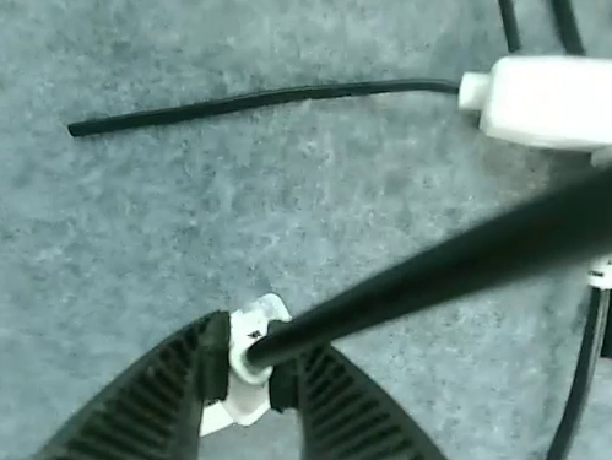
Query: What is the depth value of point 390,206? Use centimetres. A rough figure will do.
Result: roughly 18 cm
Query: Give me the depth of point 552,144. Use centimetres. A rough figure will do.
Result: roughly 16 cm
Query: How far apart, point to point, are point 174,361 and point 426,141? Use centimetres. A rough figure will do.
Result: roughly 11 cm
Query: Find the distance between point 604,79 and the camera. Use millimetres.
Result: roughly 143 mm
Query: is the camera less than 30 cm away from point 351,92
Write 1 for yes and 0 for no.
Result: 1
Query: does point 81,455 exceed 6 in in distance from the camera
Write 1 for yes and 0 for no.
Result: 0
